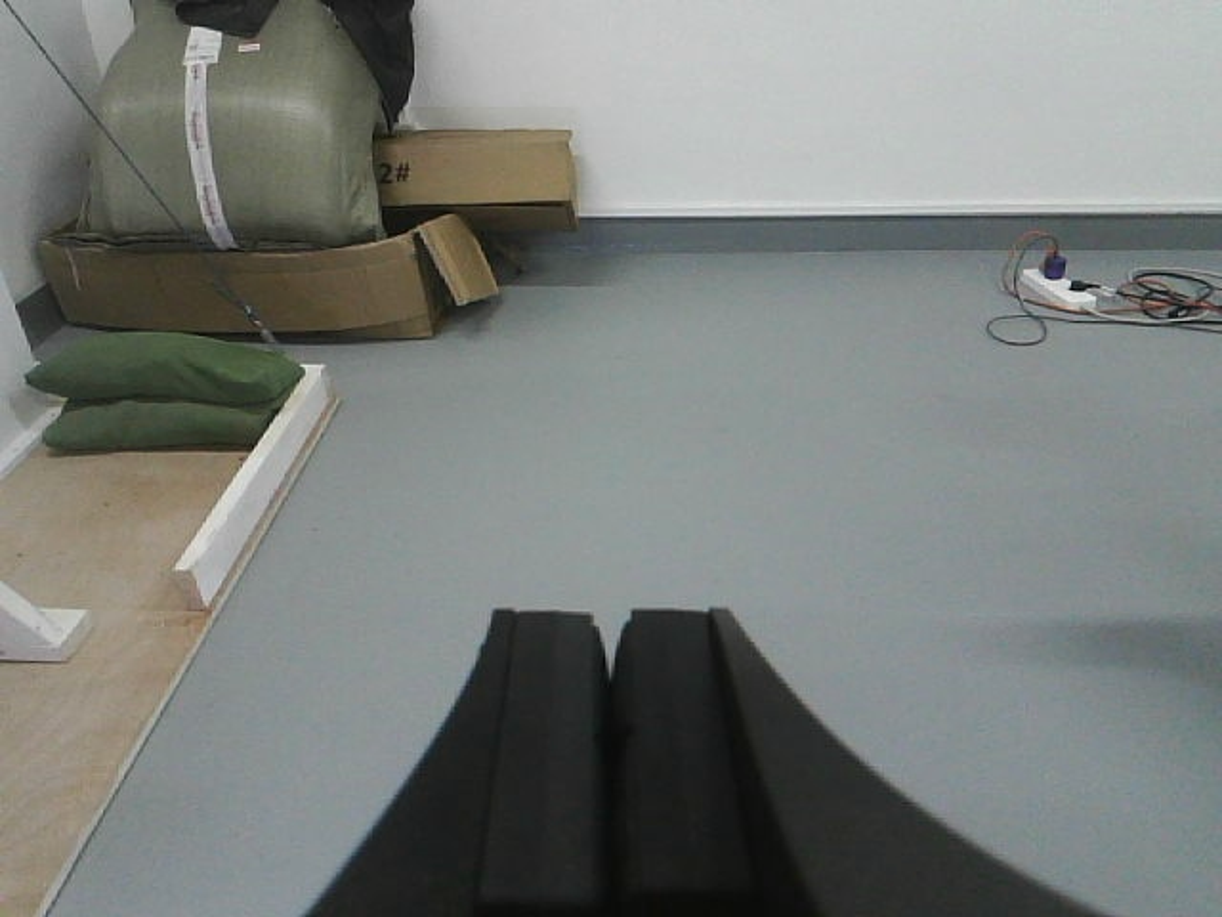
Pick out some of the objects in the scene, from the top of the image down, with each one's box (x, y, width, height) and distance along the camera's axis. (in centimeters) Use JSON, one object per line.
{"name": "green sandbag", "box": [80, 0, 302, 246], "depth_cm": 206.8}
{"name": "cardboard box", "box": [374, 130, 205, 103], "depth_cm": 234.6}
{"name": "cardboard box", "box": [38, 216, 458, 122], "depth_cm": 219.4}
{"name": "white power strip", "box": [1018, 269, 78, 42], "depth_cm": 243.0}
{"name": "green sandbag", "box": [25, 332, 279, 73], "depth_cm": 178.9}
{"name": "wooden platform", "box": [0, 367, 334, 550], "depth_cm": 158.8}
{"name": "green sandbag", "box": [42, 399, 235, 52], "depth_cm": 180.8}

